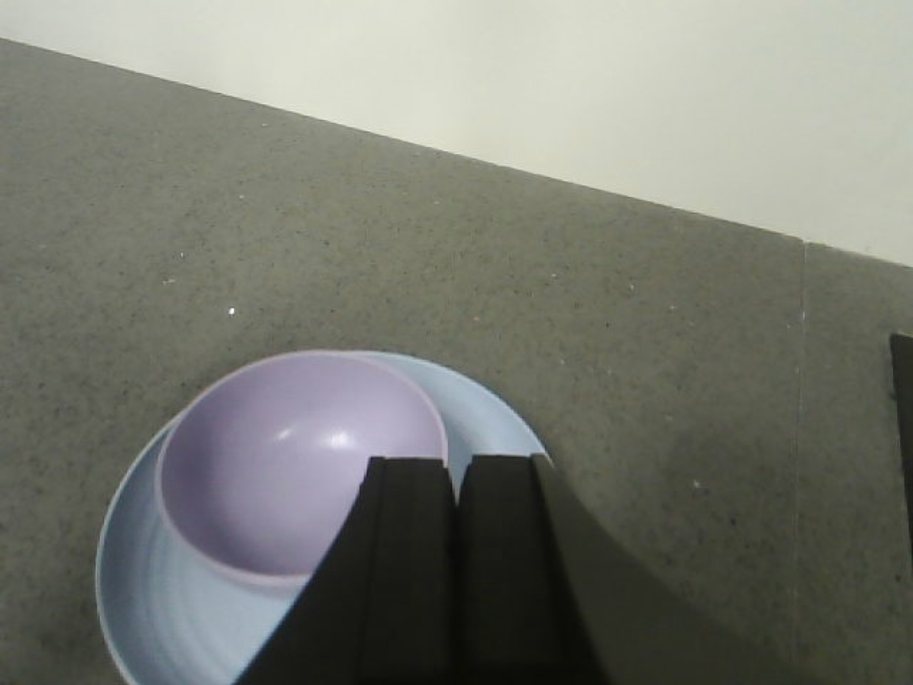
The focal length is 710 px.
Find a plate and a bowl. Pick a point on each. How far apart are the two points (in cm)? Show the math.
Plate: pixel (179, 624), depth ≈ 32.4 cm
Bowl: pixel (264, 457), depth ≈ 39.3 cm
Difference in the image plane ≈ 6.5 cm
Depth difference = 39.3 - 32.4 = 6.9 cm
Distance = √(difference in the image plane² + depth difference²) = √(6.5² + 6.9²) = 9.5 cm
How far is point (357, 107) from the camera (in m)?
0.697
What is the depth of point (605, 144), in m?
0.624
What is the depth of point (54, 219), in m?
0.562
